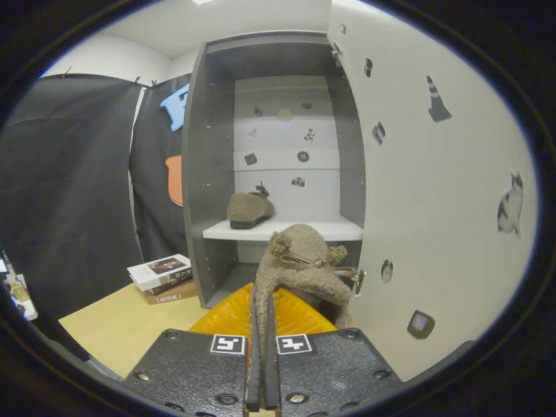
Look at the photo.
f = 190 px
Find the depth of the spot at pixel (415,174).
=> 0.182 metres.
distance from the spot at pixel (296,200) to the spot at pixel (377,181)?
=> 0.319 metres.
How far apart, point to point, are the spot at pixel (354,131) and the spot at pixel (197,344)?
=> 0.492 metres.
